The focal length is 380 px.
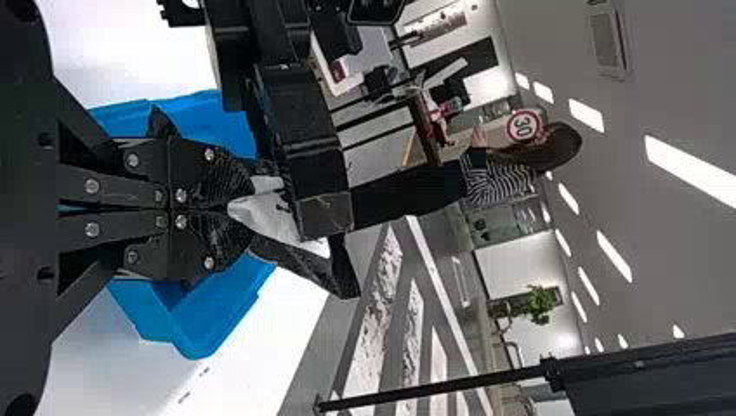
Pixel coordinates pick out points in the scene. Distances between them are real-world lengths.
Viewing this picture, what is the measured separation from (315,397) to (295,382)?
6.86 inches

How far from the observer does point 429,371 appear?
3.73 metres

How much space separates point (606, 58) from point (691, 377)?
344.9 cm

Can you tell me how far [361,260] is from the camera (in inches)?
123.41

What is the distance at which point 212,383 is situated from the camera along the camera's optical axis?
1.414 feet

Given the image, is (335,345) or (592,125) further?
(592,125)

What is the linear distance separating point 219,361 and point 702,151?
3717mm

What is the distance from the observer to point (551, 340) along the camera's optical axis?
6950 mm

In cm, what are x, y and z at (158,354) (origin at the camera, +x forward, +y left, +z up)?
(38.2, 22.0, -15.2)

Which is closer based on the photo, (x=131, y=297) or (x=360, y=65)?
(x=131, y=297)

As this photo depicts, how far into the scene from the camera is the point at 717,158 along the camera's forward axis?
2767mm

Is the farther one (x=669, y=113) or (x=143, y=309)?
(x=669, y=113)

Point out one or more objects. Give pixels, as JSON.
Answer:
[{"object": "packet", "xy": [276, 214]}]

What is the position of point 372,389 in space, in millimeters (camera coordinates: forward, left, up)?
(2553, 11, -1246)

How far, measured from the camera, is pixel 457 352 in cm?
520.9

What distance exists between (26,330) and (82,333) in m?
0.29

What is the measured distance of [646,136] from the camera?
11.552 ft

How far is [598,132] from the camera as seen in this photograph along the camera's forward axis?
453.0 centimetres
